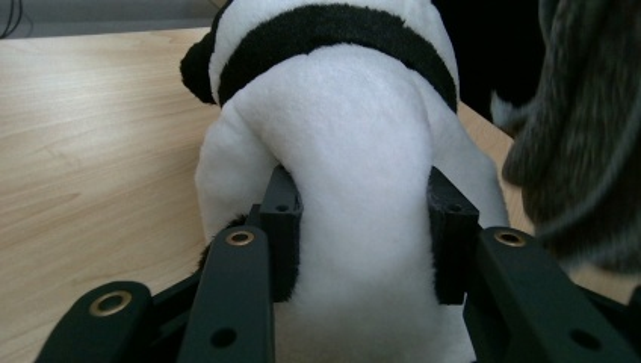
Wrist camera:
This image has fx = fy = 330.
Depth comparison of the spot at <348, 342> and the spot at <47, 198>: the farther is the spot at <47, 198>.
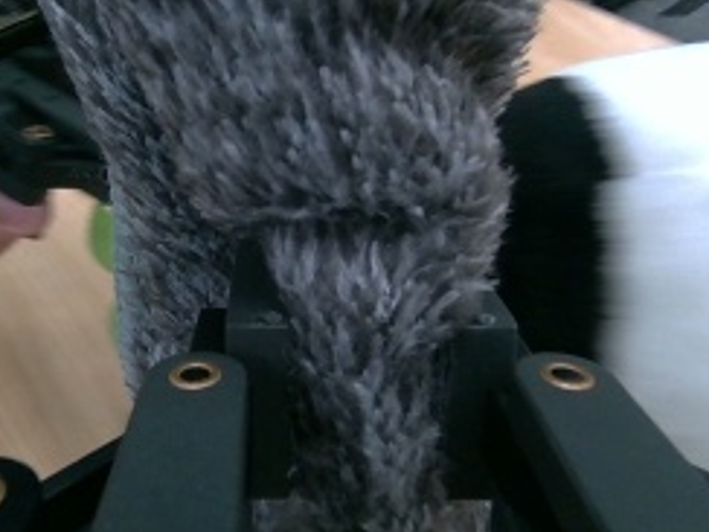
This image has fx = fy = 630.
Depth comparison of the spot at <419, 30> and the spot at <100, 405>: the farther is the spot at <100, 405>.
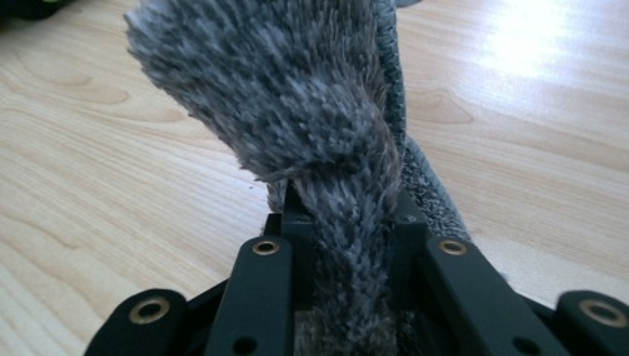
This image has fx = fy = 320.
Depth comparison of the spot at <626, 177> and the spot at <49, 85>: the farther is the spot at <49, 85>.
